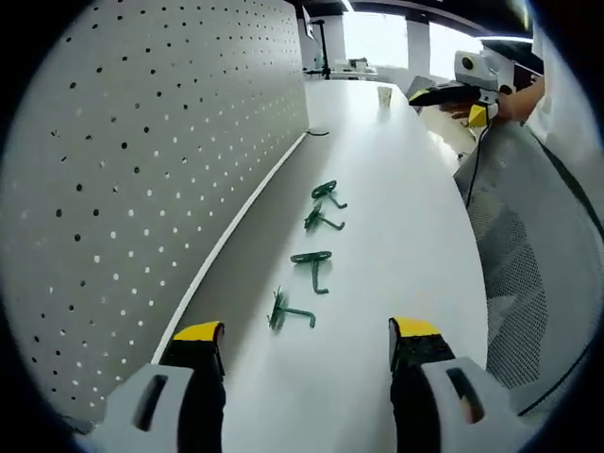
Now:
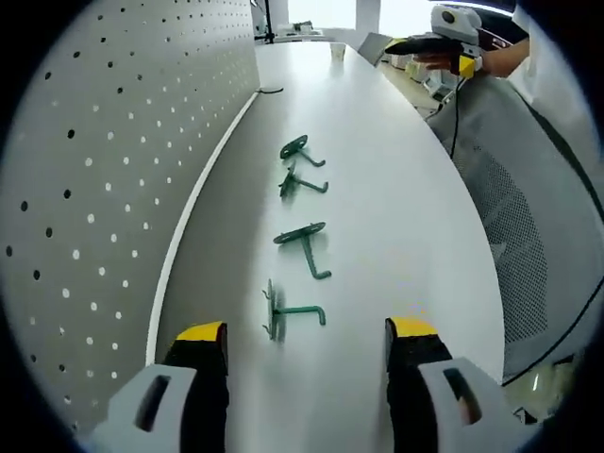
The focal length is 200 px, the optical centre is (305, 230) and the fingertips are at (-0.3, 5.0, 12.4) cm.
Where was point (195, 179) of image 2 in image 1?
[234, 214]
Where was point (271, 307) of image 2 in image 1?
[275, 304]
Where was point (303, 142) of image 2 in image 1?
[332, 186]
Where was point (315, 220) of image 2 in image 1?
[327, 250]
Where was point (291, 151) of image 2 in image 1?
[321, 193]
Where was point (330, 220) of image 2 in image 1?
[338, 250]
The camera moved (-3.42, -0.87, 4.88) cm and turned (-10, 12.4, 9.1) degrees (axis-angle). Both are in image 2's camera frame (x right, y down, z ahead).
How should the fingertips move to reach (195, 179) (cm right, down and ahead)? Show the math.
Same point in image 1: (234, 214)
Lens distortion: too large to triangulate
Depth ≈ 20.3 cm
Right of the camera ≈ -12.8 cm
Down from the camera ≈ -6.0 cm
Offset = (right, down, depth) − fingertips = (-12.8, -6.0, 20.3) − (-0.3, 5.0, 12.4) = (-12.5, -11.0, 7.9) cm
If I closed now, would that point be between the fingertips? no
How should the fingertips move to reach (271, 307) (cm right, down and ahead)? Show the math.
Same point in image 1: (275, 304)
Lens distortion: small
Without the rotation = (275, 304) rotated by (10, -12.4, -9.1) degrees = (241, 276)
Shift in y = 276 − 307 = -31 px
Pixels from centre = 276 − 230 = 46 px
Depth = (focal length × move down − pixels from centre × move ahead) ÷ shift = (200 × (-0.87) − 46 × 4.88) ÷ (-31) = (-174 − 224.48) ÷ (-31) = -398.48 ÷ (-31) = 12.9 cm
Right of the camera ≈ -2.3 cm
Down from the camera ≈ 5.2 cm
Offset = (right, down, depth) − fingertips = (-2.3, 5.2, 12.9) − (-0.3, 5.0, 12.4) = (-2.0, 0.2, 0.5) cm
If I closed now, would that point be between the fingertips? maybe
